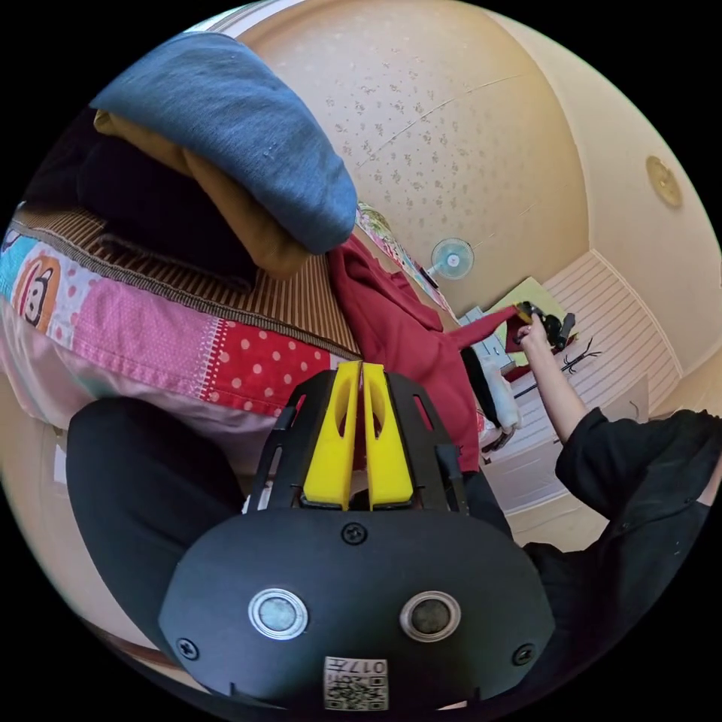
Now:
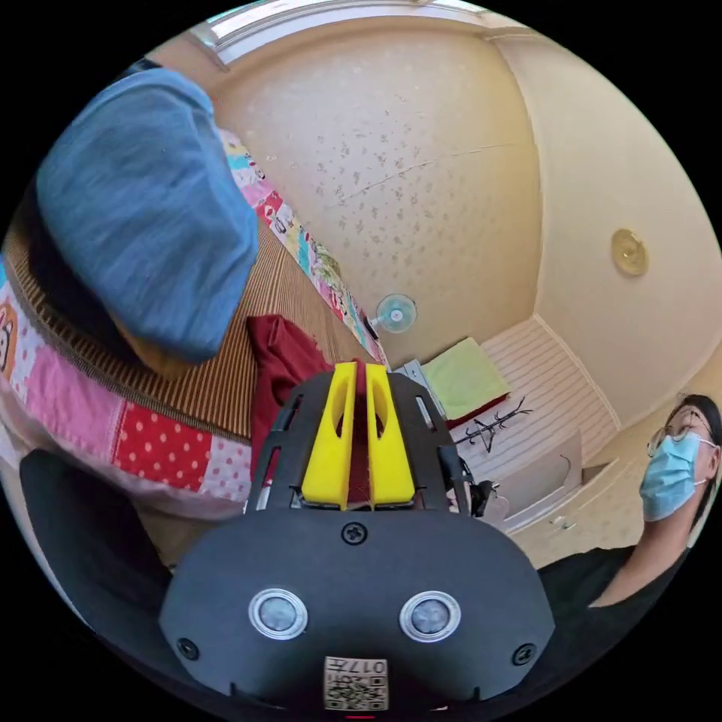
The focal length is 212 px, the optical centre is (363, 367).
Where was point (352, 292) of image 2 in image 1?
[403, 245]
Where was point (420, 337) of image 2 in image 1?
[479, 282]
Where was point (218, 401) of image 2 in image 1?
[328, 321]
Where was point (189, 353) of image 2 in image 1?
[325, 226]
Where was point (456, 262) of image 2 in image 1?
[502, 199]
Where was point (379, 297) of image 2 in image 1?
[431, 245]
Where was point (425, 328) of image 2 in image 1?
[483, 271]
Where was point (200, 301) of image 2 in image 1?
[326, 181]
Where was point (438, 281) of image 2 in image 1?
[488, 220]
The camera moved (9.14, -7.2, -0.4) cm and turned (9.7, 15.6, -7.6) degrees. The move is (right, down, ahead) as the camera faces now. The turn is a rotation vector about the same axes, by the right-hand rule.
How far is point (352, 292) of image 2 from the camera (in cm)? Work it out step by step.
Same point in image 1: (403, 245)
Lens distortion: too large to triangulate
Depth ≈ 194.5 cm
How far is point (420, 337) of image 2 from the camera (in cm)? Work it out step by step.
Same point in image 1: (479, 282)
Lens distortion: too large to triangulate
Depth ≈ 261.5 cm
